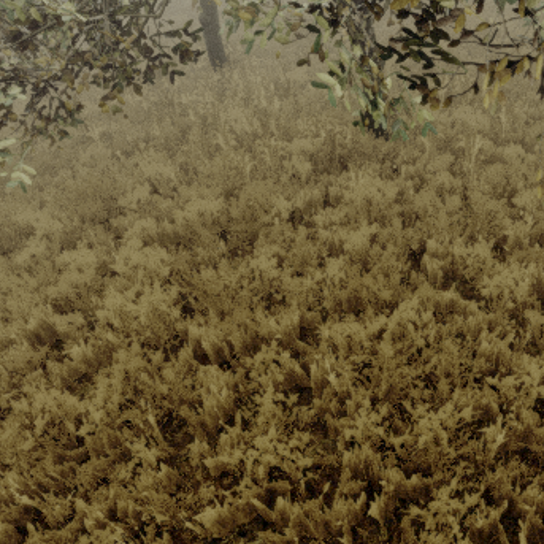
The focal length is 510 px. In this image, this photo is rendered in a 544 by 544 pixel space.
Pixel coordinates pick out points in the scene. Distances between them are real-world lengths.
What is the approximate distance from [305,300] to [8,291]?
3.57 m

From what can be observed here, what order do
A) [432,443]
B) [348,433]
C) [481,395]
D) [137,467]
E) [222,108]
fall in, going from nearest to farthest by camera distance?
[432,443] → [348,433] → [481,395] → [137,467] → [222,108]

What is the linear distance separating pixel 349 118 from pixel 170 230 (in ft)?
13.3

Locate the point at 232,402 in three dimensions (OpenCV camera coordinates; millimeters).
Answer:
(-337, 1188, 4571)

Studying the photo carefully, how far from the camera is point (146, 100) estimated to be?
1124 cm

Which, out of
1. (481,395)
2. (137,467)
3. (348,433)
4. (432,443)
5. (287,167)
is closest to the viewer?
(432,443)

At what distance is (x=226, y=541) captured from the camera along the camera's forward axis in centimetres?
369

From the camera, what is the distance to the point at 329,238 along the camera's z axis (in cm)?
650

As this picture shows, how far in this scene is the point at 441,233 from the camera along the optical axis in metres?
5.99

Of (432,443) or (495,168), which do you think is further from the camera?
(495,168)

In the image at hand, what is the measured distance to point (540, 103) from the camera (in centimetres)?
861

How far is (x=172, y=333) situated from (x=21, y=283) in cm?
199

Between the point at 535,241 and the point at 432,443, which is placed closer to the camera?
the point at 432,443

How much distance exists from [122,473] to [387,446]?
210 centimetres

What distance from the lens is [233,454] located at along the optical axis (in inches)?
162

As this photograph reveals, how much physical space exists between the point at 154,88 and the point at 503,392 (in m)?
11.0

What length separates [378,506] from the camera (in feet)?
11.2

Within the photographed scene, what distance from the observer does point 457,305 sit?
5167mm

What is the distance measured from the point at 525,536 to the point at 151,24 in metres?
19.8

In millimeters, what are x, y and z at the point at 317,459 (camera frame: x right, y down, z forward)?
(395, 1567, 4081)

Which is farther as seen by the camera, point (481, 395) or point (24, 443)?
point (24, 443)

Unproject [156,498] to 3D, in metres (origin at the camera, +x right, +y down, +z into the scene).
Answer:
(-0.83, 1.67, 3.70)

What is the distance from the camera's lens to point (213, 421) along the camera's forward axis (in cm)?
447
